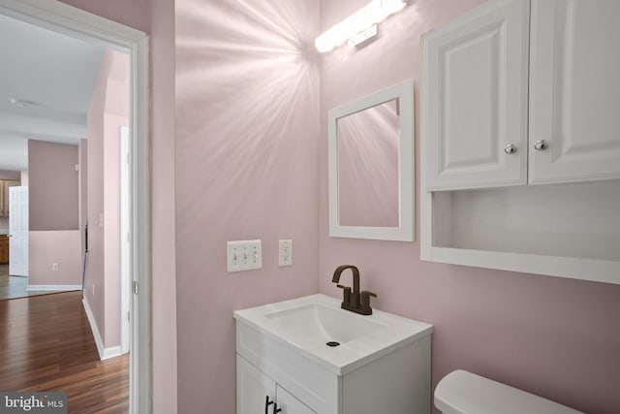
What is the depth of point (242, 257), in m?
1.365
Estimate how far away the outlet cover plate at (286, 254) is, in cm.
150.6
